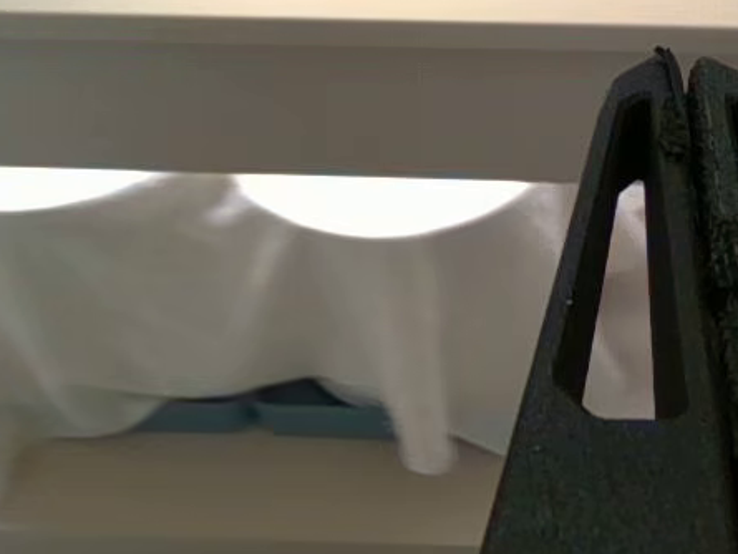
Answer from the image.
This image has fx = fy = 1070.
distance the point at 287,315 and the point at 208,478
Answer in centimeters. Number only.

18.7

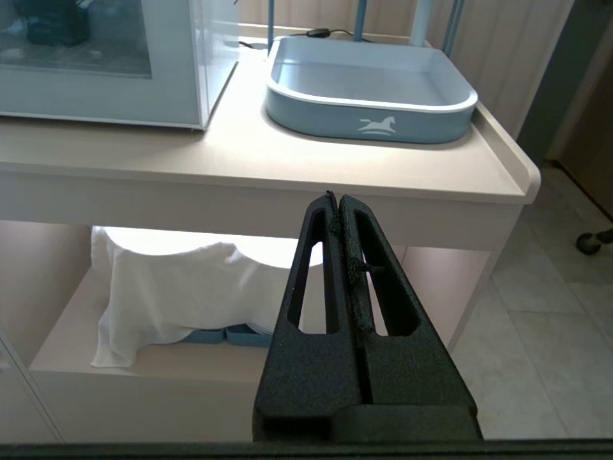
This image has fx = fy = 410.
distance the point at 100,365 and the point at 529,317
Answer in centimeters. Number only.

145.1

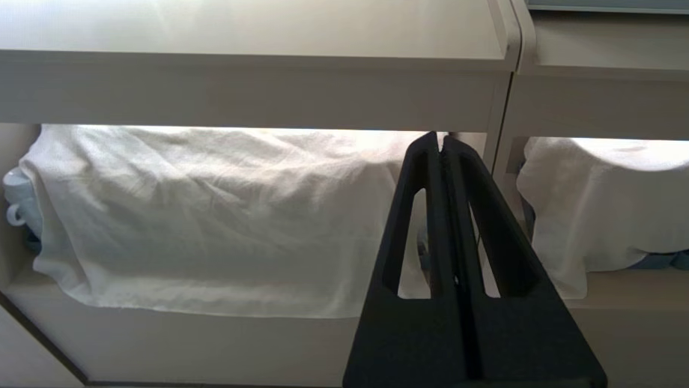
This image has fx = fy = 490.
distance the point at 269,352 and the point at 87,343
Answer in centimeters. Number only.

36.8

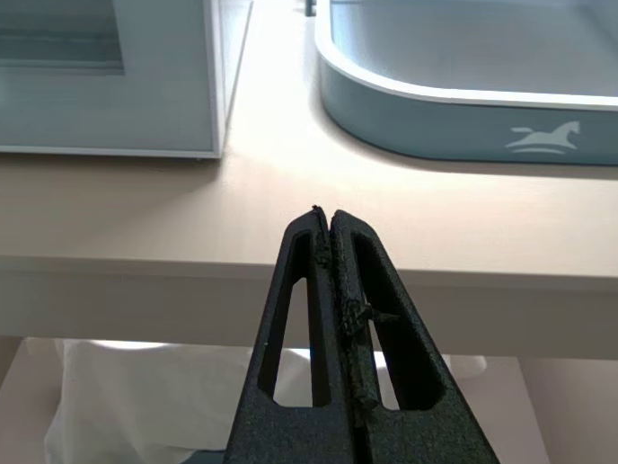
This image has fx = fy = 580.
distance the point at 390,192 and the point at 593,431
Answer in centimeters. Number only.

46.6

